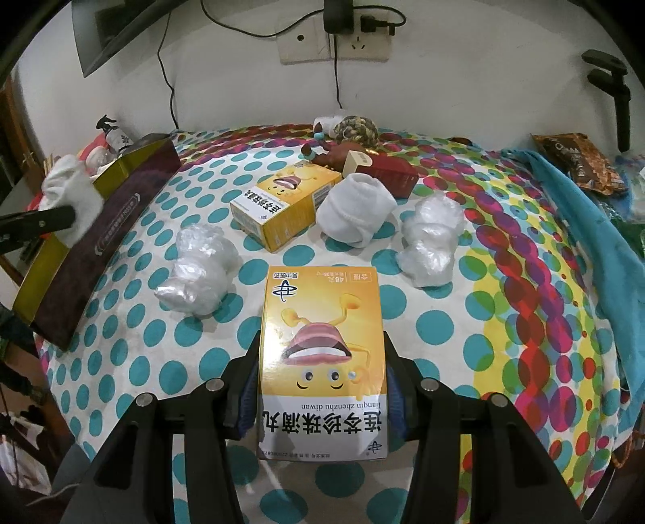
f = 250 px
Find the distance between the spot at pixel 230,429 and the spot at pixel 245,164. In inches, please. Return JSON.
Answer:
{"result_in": 12.1}
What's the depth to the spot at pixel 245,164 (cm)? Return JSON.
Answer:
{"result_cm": 29.2}
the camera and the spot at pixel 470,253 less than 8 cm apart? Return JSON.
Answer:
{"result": false}
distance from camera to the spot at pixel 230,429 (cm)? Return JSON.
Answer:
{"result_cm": 6.1}
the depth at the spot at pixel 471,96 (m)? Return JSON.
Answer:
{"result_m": 0.236}
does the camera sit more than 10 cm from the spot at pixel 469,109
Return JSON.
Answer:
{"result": true}
